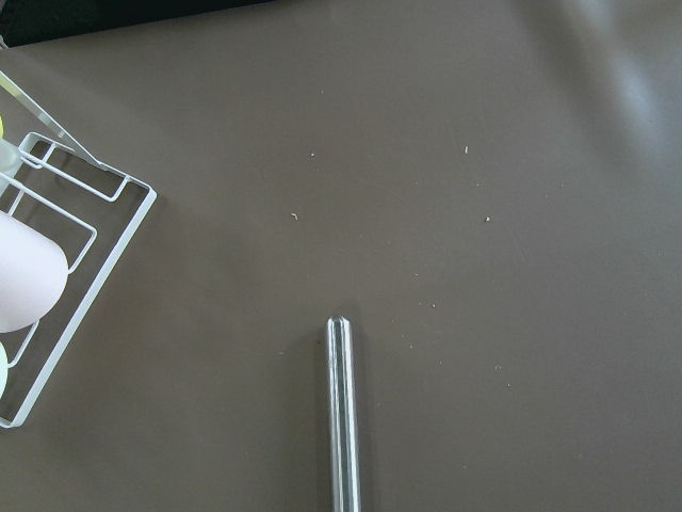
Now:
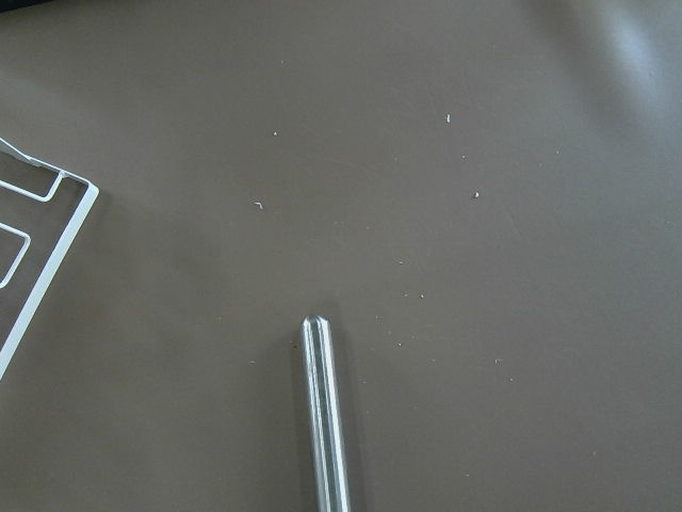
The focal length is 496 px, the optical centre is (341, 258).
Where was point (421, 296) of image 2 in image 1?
[433, 305]
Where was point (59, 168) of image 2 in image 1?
[125, 173]
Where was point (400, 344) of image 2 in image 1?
[411, 346]
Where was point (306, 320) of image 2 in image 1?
[330, 319]
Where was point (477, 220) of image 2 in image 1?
[487, 241]
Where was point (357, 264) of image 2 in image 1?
[378, 273]
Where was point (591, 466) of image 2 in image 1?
[577, 467]
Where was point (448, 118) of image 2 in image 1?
[466, 150]
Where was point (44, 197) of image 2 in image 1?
[110, 198]
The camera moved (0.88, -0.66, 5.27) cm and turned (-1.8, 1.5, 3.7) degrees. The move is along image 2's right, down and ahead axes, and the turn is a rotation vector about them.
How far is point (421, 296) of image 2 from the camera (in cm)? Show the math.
Match in image 1: (433, 305)
Lens distortion: small
With the camera's turn undone = (433, 305) rotated by (1.8, -1.5, -3.7) degrees = (422, 284)
Disparity in y = 284 - 296 = -12 px
Pixels from centre = 284 - 258 = 26 px
Depth = (focal length × move down - pixels from centre × move ahead) / disparity = (496 × (-0.66) - 26 × 5.27) / (-12) = (-327.36 - 137.02) / (-12) = -464.38 / (-12) = 38.7 cm
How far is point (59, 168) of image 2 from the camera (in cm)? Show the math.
Match in image 1: (125, 173)
Lens distortion: small
With the camera's turn undone = (125, 173) rotated by (1.8, -1.5, -3.7) degrees = (102, 171)
Disparity in x = 102 - 59 = 43 px
Pixels from centre = 102 - 341 = -239 px
Depth = (focal length × move right - pixels from centre × move ahead) / disparity = (496 × 0.88 - (-239) × 5.27) / 43 = (436.48 - (-1259.53)) / 43 = 1696.01 / 43 = 39.4 cm
